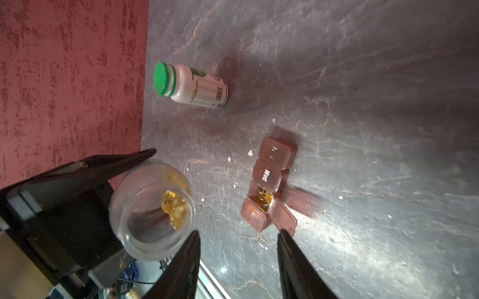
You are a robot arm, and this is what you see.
In the camera view, does sliding the white bottle @ (192,87) toward the lid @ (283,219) mean moving it left or right? right
In the horizontal range covered by the white bottle @ (192,87) and the lid, is the lid at the right or left end? right
